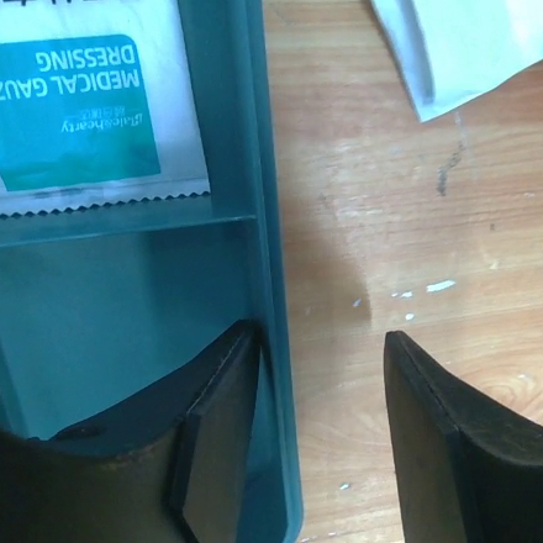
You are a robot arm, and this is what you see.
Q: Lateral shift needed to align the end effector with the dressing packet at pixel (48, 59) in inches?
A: left 2.4
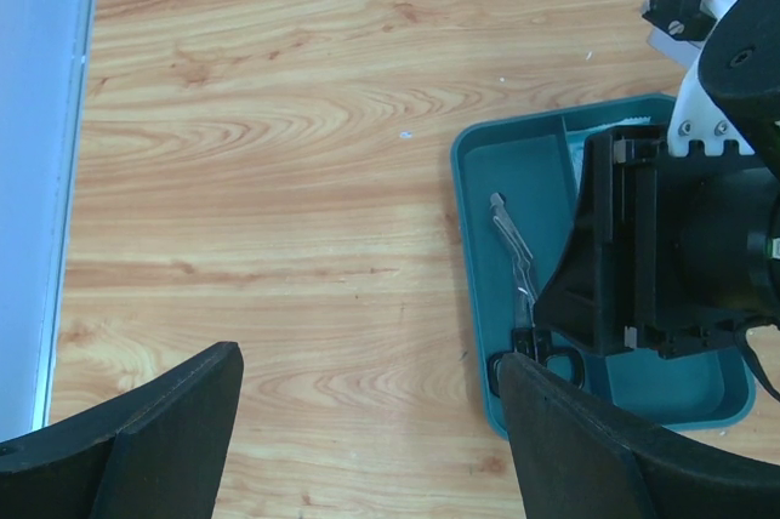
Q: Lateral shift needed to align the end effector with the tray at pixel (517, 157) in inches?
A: right 4.0
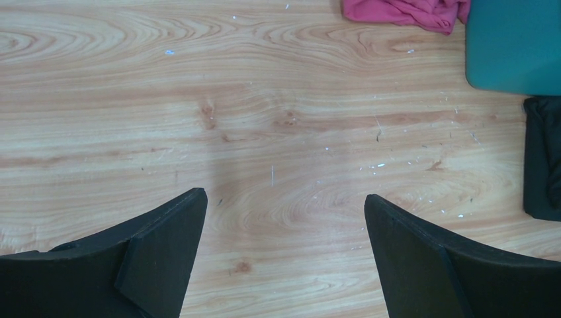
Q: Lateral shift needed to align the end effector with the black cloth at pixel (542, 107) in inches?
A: right 13.2
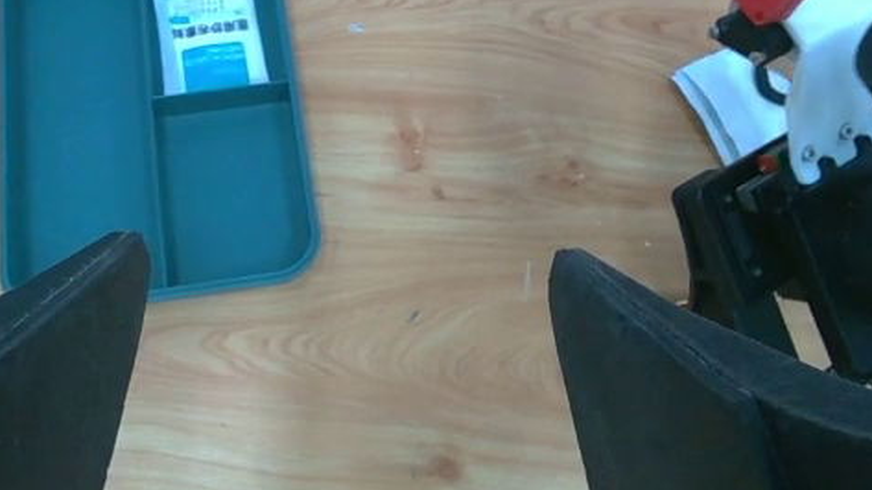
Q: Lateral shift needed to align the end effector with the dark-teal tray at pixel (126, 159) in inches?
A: left 4.9
